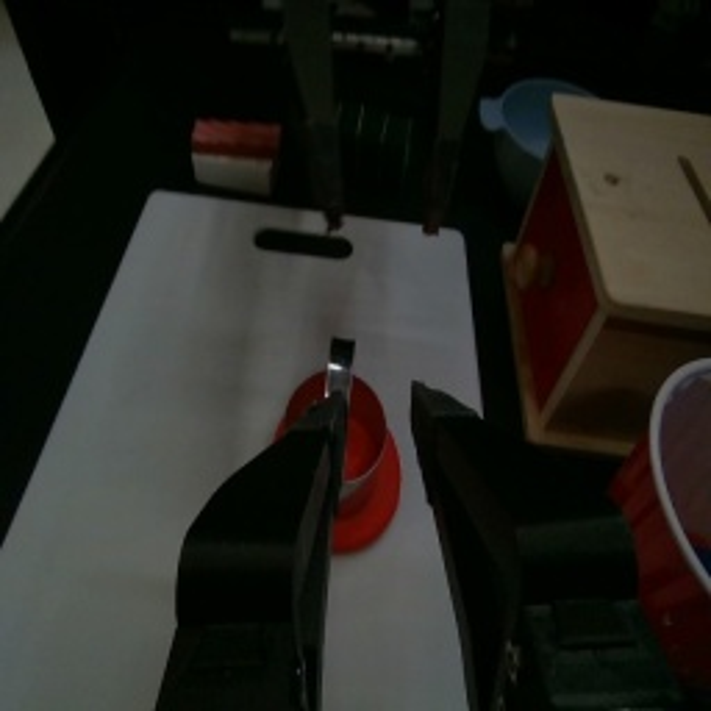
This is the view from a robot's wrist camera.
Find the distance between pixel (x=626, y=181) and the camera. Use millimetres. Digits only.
254
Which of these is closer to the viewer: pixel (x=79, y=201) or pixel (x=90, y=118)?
pixel (x=79, y=201)
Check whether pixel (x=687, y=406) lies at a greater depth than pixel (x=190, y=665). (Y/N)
Y
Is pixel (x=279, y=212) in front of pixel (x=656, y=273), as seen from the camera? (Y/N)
N
